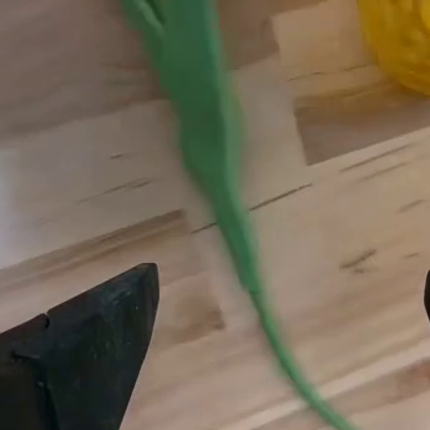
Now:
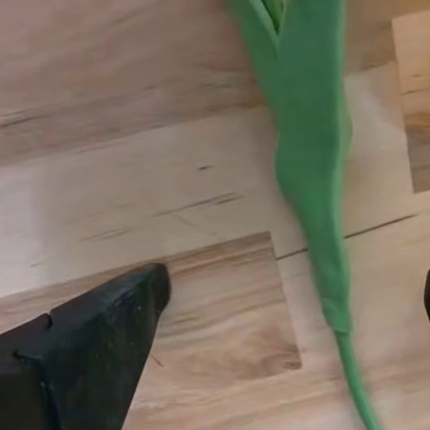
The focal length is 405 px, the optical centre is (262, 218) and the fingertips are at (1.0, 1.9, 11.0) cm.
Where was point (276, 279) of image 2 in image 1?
[192, 251]
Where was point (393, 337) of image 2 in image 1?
[303, 294]
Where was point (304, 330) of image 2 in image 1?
[224, 295]
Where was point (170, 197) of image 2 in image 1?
[89, 184]
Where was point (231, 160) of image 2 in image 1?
[141, 148]
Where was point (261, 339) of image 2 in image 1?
[186, 306]
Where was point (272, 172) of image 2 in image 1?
[180, 157]
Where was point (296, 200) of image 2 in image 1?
[203, 180]
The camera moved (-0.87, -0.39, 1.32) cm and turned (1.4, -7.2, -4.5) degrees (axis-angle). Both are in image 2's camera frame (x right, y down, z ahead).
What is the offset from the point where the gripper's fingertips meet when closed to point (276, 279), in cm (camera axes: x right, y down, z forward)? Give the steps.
Match in image 1: (192, 251)
Lens distortion: small
Corrected for the turn = (192, 251) rotated by (-1.4, 7.2, 4.5) degrees = (241, 257)
Shift in x = 241 - 276 = -35 px
Pixels from centre = 241 - 262 = -21 px
Depth = (focal length * move right - pixels from centre * move ahead) / shift = (405 * (-0.87) - (-21) * 1.32) / (-35) = (-352.35 - (-27.72)) / (-35) = -324.63 / (-35) = 9.3 cm
Right of the camera = (x - centre x) * depth / focal length = (276 - 262) * 9.3 / 405 = 0.3 cm
Down from the camera = (y - centre y) * depth / focal length = (279 - 218) * 9.3 / 405 = 1.4 cm
From the fingertips = (right, down, depth) - fingertips = (0.3, 1.4, 9.3) - (1.0, 1.9, 11.0) = (-0.7, -0.5, -1.7) cm
Between the fingers? maybe
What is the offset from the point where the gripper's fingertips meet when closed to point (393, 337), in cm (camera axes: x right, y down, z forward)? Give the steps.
Match in image 1: (303, 294)
Lens distortion: small
Corrected for the turn = (303, 294) rotated by (-1.4, 7.2, 4.5) degrees = (349, 311)
Shift in x = 349 - 393 = -44 px
Pixels from centre = 349 - 262 = 87 px
Depth = (focal length * move right - pixels from centre * move ahead) / shift = (405 * (-0.87) - 87 * 1.32) / (-44) = (-352.35 - 114.84) / (-44) = -467.19 / (-44) = 10.6 cm
Right of the camera = (x - centre x) * depth / focal length = (393 - 262) * 10.6 / 405 = 3.4 cm
Down from the camera = (y - centre y) * depth / focal length = (337 - 218) * 10.6 / 405 = 3.1 cm
From the fingertips = (right, down, depth) - fingertips = (3.4, 3.1, 10.6) - (1.0, 1.9, 11.0) = (2.4, 1.2, -0.4) cm
Between the fingers? maybe
